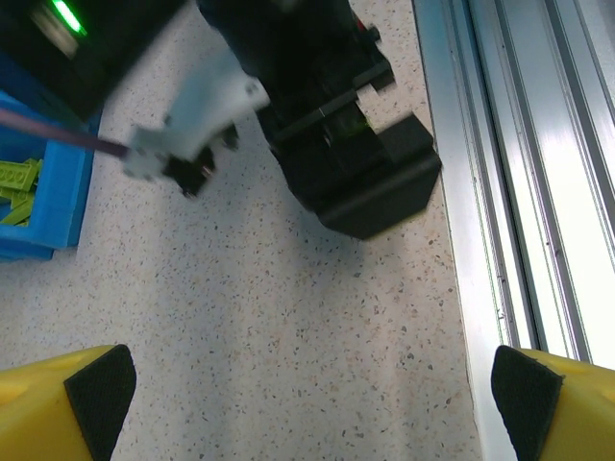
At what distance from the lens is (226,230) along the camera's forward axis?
323mm

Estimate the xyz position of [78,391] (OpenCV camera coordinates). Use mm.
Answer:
(-46, 32, 74)

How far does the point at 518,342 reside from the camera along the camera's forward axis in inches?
8.22

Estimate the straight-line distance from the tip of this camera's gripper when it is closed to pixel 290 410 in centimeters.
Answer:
18.3

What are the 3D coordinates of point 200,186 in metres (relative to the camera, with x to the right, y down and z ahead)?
(-0.058, -0.023, 0.203)

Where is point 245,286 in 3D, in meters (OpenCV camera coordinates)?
(-0.049, 0.045, 0.297)

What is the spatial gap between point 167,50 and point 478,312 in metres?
0.436

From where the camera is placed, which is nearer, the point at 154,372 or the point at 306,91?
the point at 306,91

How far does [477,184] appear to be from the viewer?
24.4 centimetres

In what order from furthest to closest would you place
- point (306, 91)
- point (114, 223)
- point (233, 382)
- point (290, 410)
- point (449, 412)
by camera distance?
point (114, 223), point (233, 382), point (290, 410), point (449, 412), point (306, 91)

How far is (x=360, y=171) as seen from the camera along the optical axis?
0.159 meters

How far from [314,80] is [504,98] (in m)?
0.159

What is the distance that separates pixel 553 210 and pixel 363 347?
14.2cm

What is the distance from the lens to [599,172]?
0.702 feet

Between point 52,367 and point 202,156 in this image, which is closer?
point 52,367

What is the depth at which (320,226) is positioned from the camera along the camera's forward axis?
28.3 centimetres

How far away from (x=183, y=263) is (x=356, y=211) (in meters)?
0.214

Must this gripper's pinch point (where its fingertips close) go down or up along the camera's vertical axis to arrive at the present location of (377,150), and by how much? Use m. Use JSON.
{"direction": "up", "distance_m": 0.068}

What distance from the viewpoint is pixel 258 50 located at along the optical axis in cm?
15.2

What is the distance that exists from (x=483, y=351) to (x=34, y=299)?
458 millimetres

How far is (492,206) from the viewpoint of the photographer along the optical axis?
0.236m

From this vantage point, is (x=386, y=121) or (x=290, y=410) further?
(x=386, y=121)

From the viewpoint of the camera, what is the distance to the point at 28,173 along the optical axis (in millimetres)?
443

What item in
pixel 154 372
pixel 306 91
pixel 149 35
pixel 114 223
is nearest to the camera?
pixel 149 35

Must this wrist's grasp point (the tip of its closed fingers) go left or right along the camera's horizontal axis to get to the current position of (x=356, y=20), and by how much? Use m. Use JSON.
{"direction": "right", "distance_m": 0.021}

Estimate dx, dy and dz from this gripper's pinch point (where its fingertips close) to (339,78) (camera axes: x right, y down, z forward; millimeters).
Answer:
(12, -98, 65)
